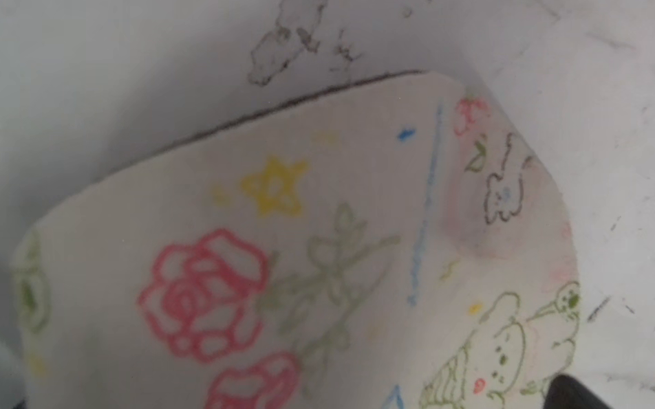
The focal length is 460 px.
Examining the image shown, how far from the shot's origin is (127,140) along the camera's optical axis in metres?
0.084

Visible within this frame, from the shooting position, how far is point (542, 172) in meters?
0.119

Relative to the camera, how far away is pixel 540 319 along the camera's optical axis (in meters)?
0.132

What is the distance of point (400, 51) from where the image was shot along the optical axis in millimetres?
96

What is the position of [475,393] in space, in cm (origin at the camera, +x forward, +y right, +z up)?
(12.3, 3.7, -4.3)

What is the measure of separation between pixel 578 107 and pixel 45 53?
0.120 metres

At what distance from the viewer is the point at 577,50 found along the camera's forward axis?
11.1 centimetres

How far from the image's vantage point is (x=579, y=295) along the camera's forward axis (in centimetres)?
14.0

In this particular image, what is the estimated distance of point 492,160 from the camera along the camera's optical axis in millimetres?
109

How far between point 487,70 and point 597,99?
1.44 inches

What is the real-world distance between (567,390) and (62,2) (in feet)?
0.372

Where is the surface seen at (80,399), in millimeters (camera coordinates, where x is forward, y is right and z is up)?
(70, -35, -25)

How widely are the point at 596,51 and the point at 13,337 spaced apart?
0.465 ft

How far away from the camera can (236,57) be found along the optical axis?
0.279 ft

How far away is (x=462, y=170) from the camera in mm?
103

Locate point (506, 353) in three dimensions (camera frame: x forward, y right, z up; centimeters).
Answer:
(12.7, 4.6, -3.5)

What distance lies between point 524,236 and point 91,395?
0.099m
